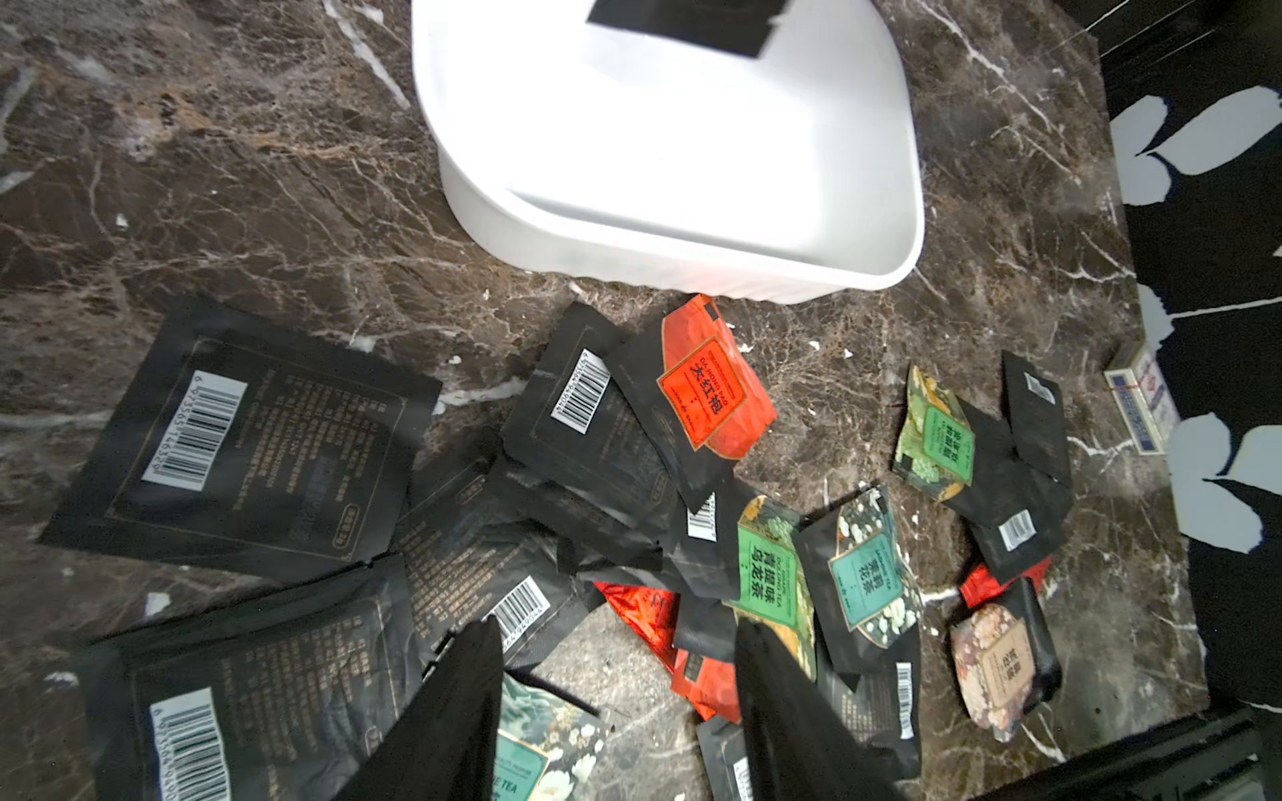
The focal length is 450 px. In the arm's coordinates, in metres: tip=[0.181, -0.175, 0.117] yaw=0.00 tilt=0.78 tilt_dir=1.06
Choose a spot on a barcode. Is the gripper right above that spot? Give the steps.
Barcode: at (180, 465)
Where the gripper would land: (522, 564)
Error right in the image ≈ -0.111 m
Error up in the image ≈ 0.037 m
Image right, in the arm's axes = (cos(yaw), sin(yaw)) = (cos(0.00), sin(0.00)) = (1.000, 0.000)
Image up, in the arm's axes = (-sin(yaw), cos(yaw)) = (0.000, 1.000)
Move = error right × image right + error up × image up = -0.111 × (1.000, 0.000) + 0.037 × (0.000, 1.000) = (-0.111, 0.037) m
Goal = tip + move = (0.181, -0.175) + (-0.111, 0.037) = (0.070, -0.138) m
Length of the move = √((-0.111)² + 0.037²) = 0.117 m
Lined up (within 0.02 m)? 0.117 ≥ 0.02, so no
